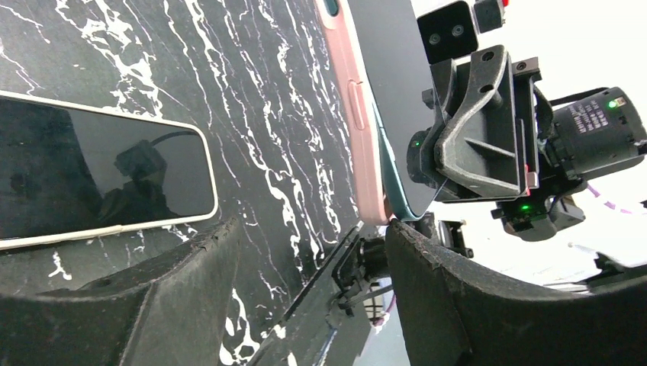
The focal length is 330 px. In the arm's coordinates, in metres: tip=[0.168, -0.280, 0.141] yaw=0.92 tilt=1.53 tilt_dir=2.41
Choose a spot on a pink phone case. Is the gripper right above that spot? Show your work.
Pink phone case: at (338, 24)
Going straight down, the gripper lands at: (312, 225)
Offset right in the image ≈ -0.057 m, ignoring height (the point only appears right of the landing spot because of the viewpoint)
Offset up in the image ≈ 0.039 m
Image right, in the arm's axes = (cos(yaw), sin(yaw)) = (cos(0.92), sin(0.92)) = (0.606, 0.796)
Image up, in the arm's axes = (-sin(yaw), cos(yaw)) = (-0.796, 0.606)
Move = offset right * image right + offset up * image up = -0.057 * (0.606, 0.796) + 0.039 * (-0.796, 0.606) = (-0.066, -0.022) m
Goal = tip + move = (0.168, -0.280) + (-0.066, -0.022) = (0.102, -0.302) m
Distance to move = sqrt((-0.066)^2 + (-0.022)^2) = 0.070 m
Lined up (within 0.02 m)? 0.070 >= 0.02, so no
